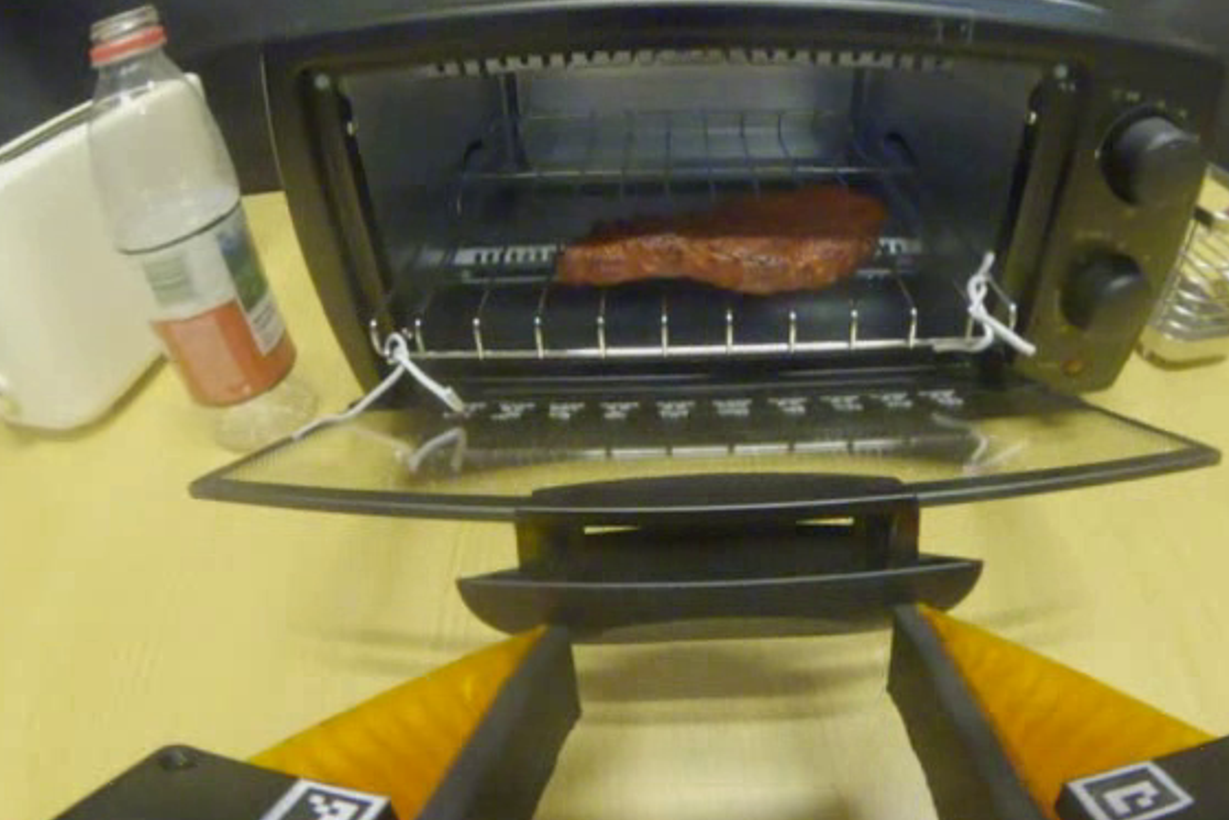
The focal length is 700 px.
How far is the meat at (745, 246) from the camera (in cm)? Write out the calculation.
True size ≈ 18.5 cm
Edges: (554, 276), (880, 226)
Size in pixels = √((880 − 554)² + (276 − 226)²) = 330 px
Depth = focal length × true size / size in pixels = 700 × 18.5 / 330 = 39.2 cm
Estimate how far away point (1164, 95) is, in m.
0.212
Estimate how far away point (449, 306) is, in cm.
34.3
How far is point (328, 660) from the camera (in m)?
0.211
